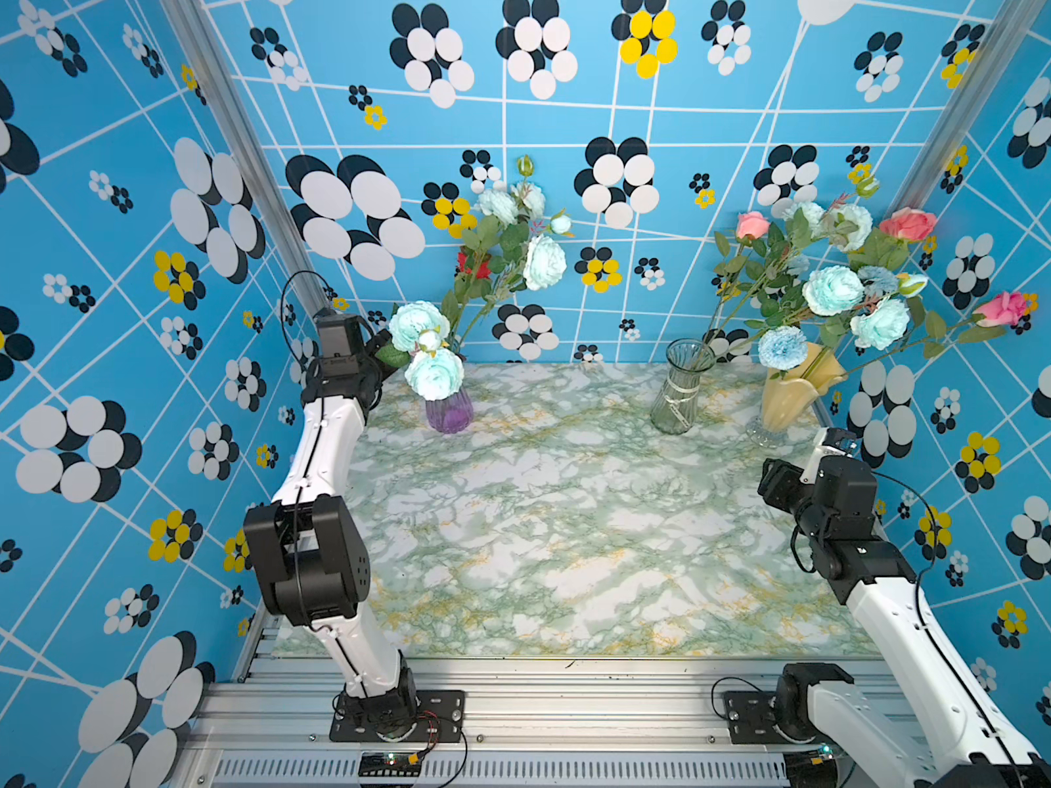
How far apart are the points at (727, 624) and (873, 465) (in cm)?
47.8
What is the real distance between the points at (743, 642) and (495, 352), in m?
0.829
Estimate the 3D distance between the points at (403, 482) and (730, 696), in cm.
71.8
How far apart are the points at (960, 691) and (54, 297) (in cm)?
99.7
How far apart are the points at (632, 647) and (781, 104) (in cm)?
94.5
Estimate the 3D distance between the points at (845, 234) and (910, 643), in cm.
63.8
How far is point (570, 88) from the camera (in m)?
0.791
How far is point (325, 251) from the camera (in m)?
1.008
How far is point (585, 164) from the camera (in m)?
0.882
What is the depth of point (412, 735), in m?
0.734
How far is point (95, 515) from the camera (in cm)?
58.2
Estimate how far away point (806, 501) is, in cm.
67.8
